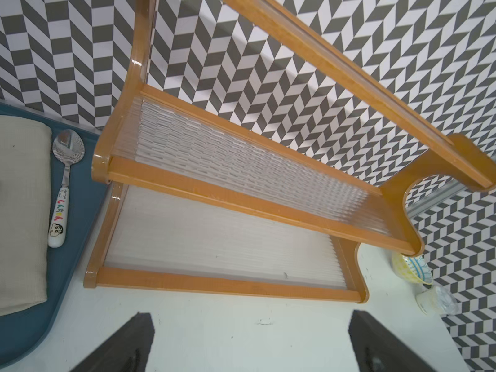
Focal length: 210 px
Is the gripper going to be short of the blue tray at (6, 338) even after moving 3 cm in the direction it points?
yes
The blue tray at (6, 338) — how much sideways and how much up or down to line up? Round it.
23 cm left; 12 cm down
